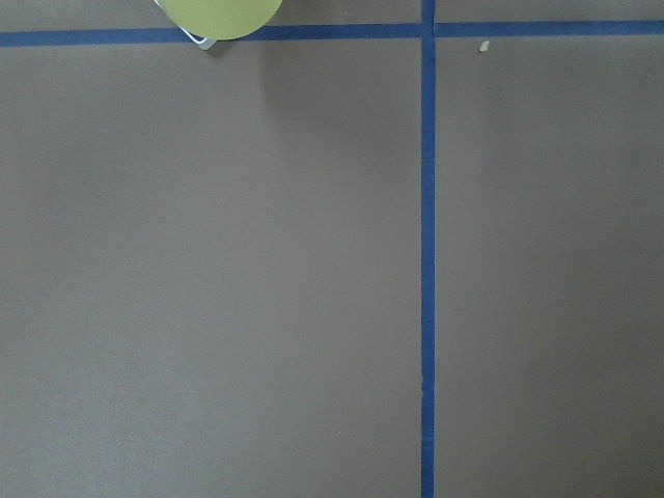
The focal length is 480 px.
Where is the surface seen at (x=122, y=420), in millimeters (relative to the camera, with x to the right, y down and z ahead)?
(-161, 130, 370)

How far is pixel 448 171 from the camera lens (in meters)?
0.350

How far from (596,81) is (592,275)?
140mm

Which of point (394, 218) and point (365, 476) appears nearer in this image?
point (394, 218)

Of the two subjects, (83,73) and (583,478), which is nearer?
(83,73)

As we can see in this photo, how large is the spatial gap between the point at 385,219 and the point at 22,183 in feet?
0.869

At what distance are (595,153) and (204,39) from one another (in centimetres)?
28.8

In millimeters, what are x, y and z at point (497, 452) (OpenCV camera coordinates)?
(128, 156, 375)

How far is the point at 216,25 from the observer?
0.255 metres

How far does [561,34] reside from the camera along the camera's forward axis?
1.113 ft

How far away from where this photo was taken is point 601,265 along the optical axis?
359mm

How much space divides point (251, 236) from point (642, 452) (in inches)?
13.68

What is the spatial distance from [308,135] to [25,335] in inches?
10.23

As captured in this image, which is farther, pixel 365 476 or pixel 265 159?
pixel 365 476

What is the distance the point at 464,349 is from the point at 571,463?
5.01 inches

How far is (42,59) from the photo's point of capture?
1.111ft

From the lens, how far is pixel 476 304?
14.22 inches

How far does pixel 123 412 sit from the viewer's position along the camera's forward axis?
0.369m

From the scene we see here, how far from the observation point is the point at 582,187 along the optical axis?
13.85 inches

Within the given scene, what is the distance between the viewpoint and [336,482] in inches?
14.84

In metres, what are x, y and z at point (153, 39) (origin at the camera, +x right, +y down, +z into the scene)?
(-0.126, -0.149, 0.338)
